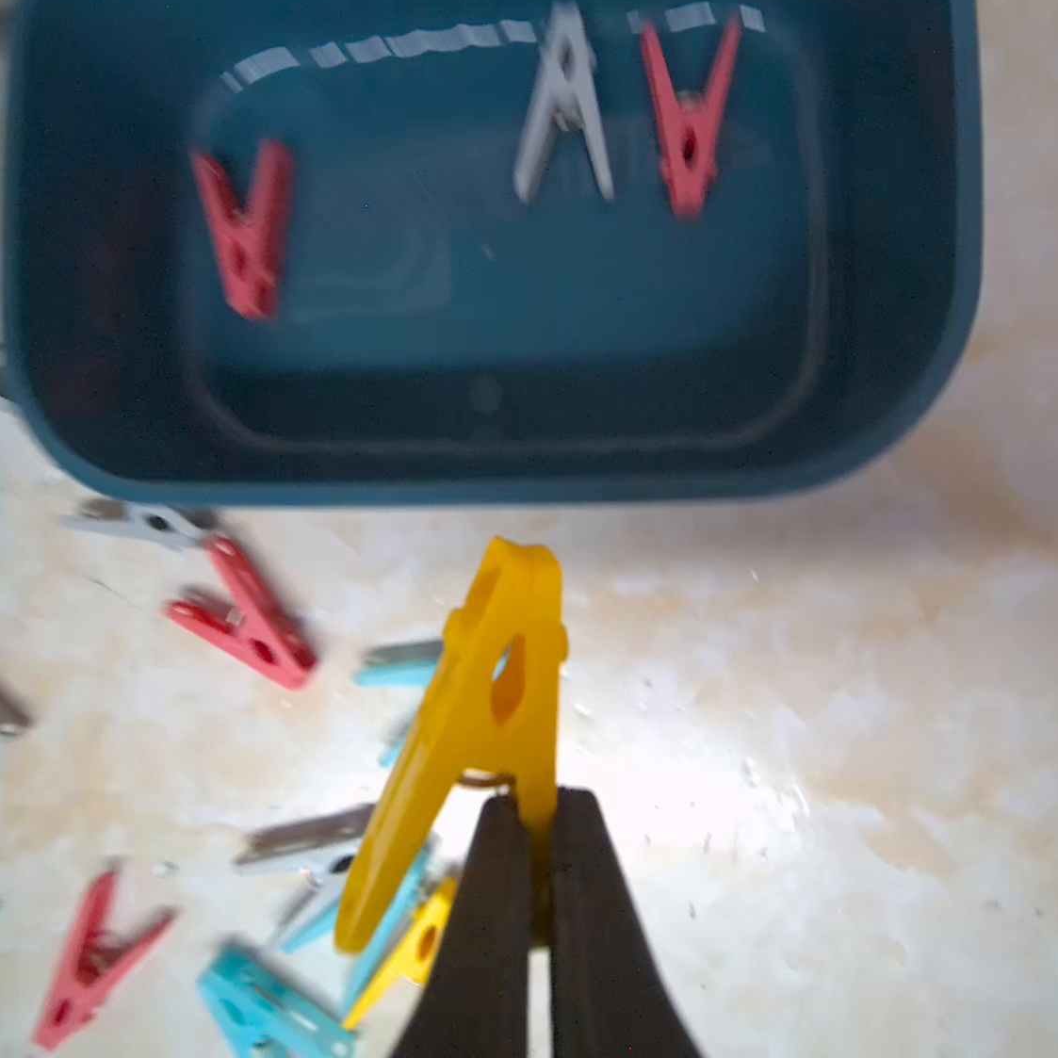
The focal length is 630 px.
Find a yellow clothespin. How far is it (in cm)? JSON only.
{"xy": [504, 612], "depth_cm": 8.6}
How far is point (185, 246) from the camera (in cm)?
22.6
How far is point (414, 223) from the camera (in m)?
0.221
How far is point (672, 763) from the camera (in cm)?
20.7
